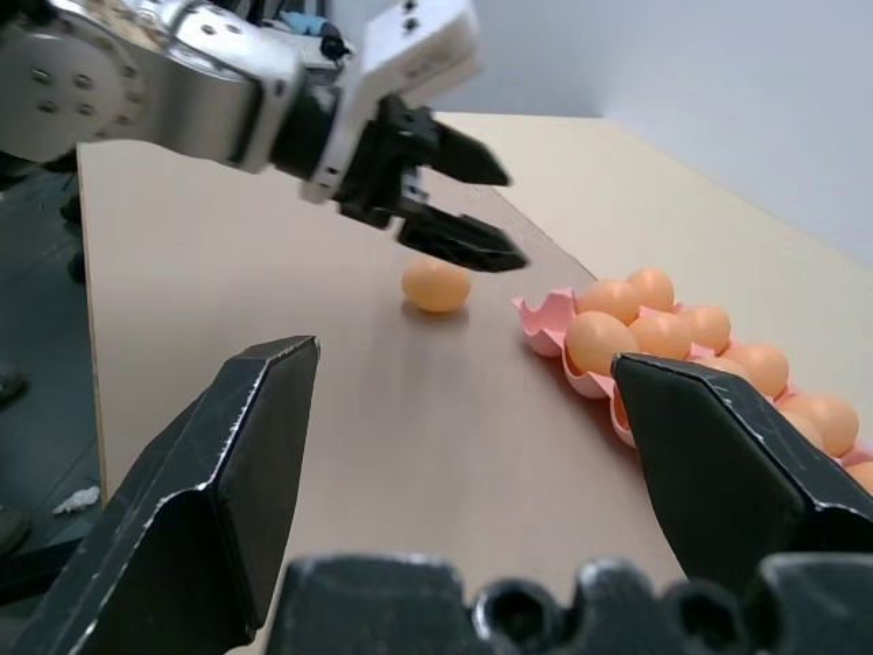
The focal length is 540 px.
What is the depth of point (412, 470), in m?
0.280
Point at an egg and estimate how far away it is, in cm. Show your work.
Location: (437, 283)
Edge pixels: (403, 276), (466, 297)
Size in pixels = √((466 - 403)² + (297 - 276)²) = 66 px
Actual size ≈ 4.7 cm
Distance from the camera = focal length · actual size / size in pixels = 540 · 4.7 / 66 = 38.5 cm
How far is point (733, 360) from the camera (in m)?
0.336
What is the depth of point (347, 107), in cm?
24.3
